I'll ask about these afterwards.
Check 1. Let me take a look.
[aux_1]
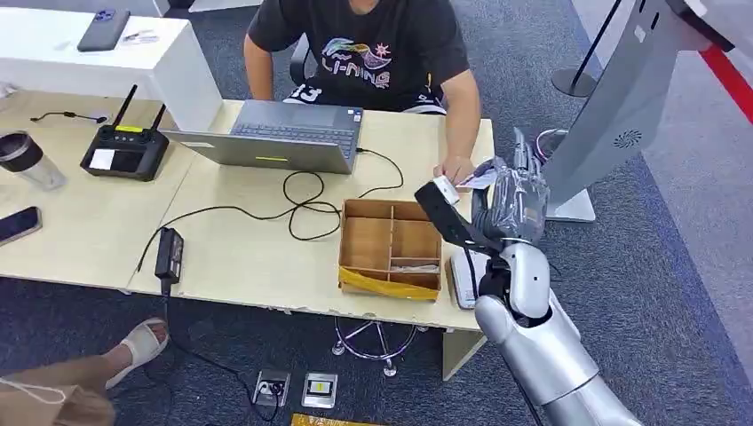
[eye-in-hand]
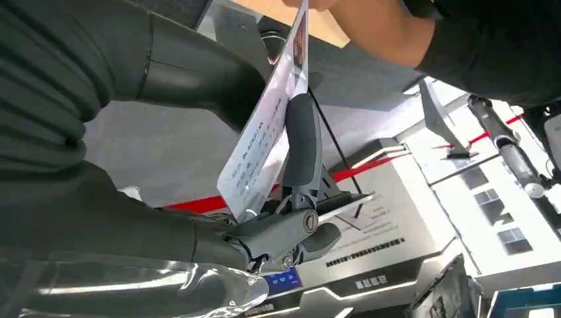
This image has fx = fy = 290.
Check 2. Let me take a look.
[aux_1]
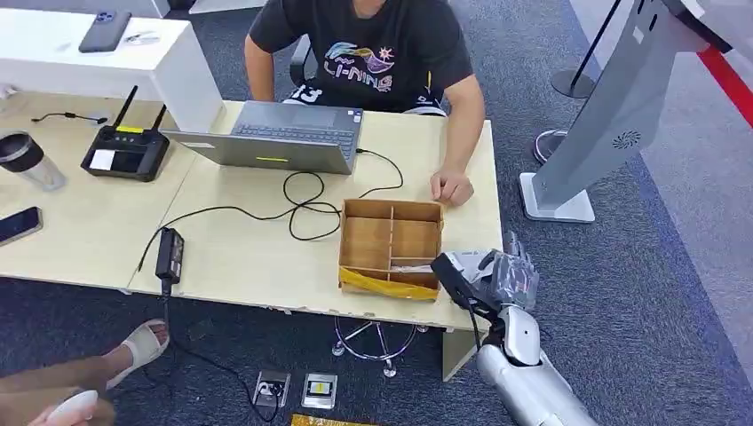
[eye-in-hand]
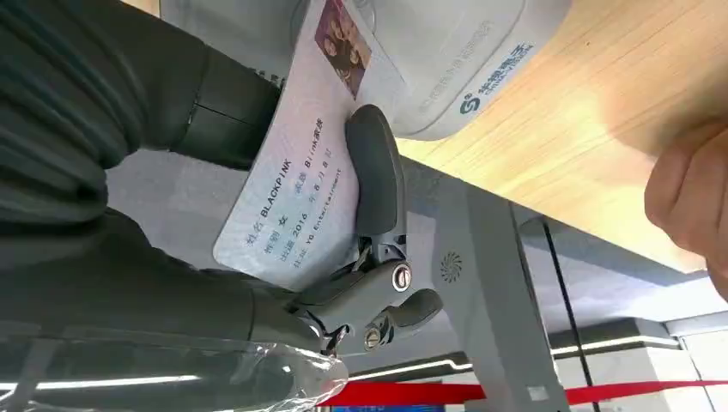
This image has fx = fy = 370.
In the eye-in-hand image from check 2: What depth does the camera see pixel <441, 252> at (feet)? 3.8
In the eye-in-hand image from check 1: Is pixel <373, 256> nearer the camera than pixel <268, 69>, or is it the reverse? pixel <268, 69>
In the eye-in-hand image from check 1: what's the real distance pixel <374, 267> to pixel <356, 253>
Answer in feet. 1.2
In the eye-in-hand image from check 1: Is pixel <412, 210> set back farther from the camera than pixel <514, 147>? Yes.
